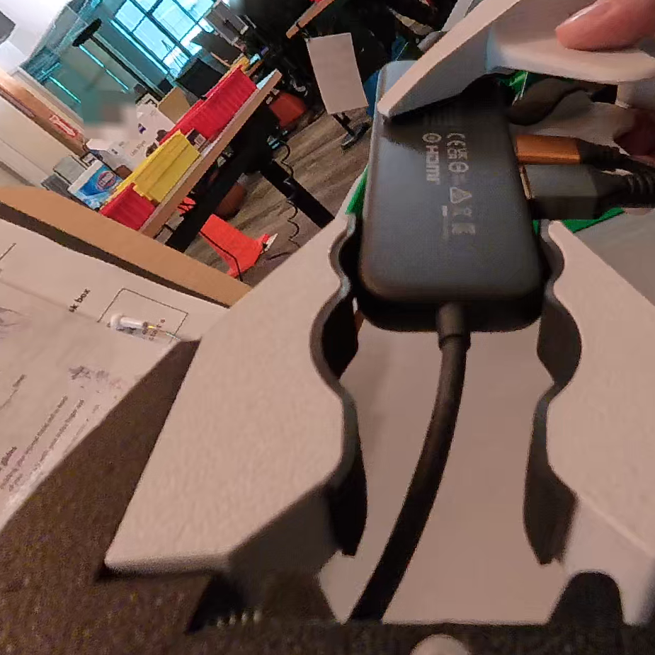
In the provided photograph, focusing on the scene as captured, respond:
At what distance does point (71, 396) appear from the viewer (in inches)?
15.29

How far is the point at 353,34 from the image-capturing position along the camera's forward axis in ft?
10.860

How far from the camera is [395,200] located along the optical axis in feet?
0.422

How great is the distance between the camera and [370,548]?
1.195 feet

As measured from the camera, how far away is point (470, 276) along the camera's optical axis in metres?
0.110

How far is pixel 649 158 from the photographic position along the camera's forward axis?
0.186m

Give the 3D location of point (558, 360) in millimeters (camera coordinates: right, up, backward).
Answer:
(41, -6, -96)

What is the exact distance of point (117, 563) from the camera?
0.233 ft

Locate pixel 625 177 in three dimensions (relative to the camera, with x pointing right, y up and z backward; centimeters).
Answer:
(7.5, 3.8, -12.9)

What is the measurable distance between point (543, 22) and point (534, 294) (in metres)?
0.107

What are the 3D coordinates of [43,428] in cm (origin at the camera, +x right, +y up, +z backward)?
(-15.6, -5.5, -37.9)

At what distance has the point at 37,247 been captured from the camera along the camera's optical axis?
429mm

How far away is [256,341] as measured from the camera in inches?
3.88

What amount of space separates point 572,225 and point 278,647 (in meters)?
0.388
